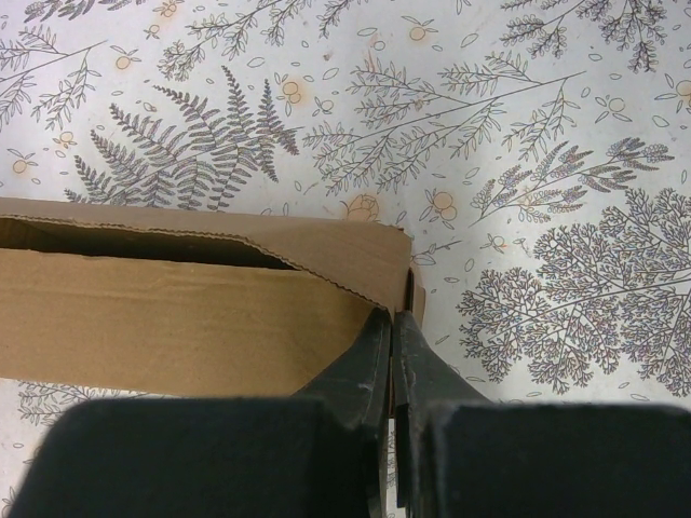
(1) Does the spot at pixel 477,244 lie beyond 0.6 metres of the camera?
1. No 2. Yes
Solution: 1.
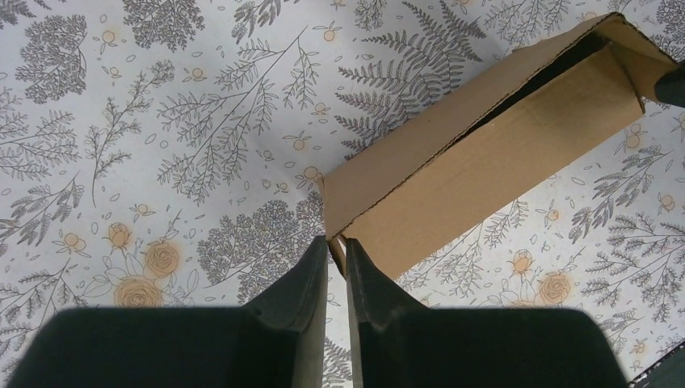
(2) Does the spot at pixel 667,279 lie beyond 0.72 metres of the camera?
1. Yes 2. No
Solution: 2.
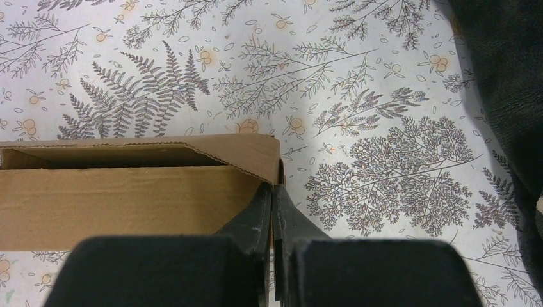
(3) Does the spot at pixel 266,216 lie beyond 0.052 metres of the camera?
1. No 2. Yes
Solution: 2.
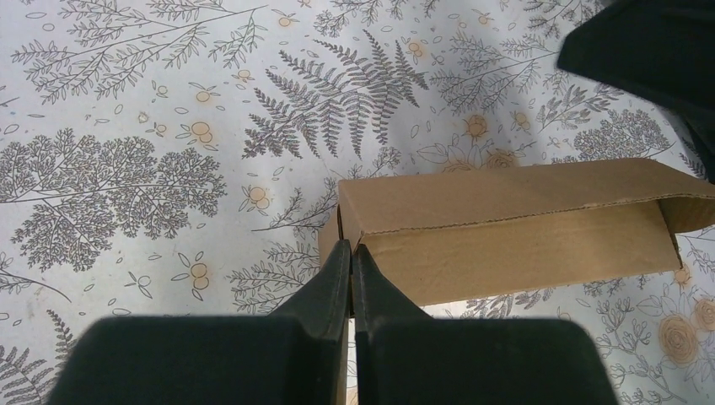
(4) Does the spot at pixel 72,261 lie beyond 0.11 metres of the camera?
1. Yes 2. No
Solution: 1.
